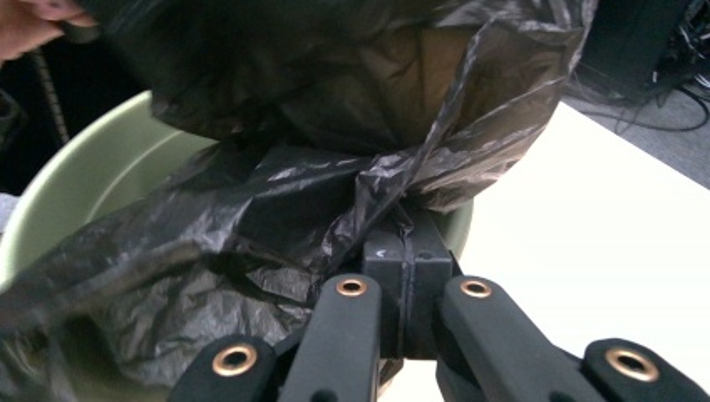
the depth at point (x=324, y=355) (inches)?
It's 2.1 inches away.
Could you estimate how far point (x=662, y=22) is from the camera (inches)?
Approximately 48.9 inches.
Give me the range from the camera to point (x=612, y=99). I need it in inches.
58.8 inches or so.
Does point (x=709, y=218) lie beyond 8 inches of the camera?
Yes
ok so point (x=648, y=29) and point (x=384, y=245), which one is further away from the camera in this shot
That would be point (x=648, y=29).
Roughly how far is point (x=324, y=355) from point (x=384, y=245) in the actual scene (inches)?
Just about 1.4 inches.
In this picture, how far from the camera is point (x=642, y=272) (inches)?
Depth: 12.9 inches.
